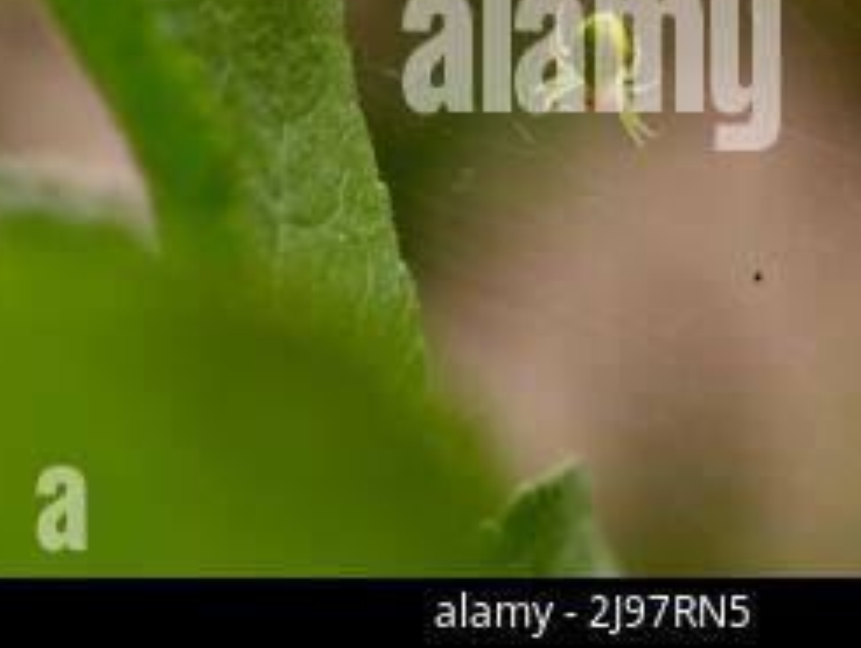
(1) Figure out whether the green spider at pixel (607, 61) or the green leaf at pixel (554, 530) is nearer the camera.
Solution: green leaf
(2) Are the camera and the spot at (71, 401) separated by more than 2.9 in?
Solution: Yes.
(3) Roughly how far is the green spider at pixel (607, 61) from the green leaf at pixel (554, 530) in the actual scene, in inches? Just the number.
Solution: 2.0
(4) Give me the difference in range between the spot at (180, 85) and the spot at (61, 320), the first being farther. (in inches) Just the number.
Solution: 1.0
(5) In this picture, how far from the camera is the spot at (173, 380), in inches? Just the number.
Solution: 6.3
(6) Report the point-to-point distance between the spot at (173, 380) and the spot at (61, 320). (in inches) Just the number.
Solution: 0.2
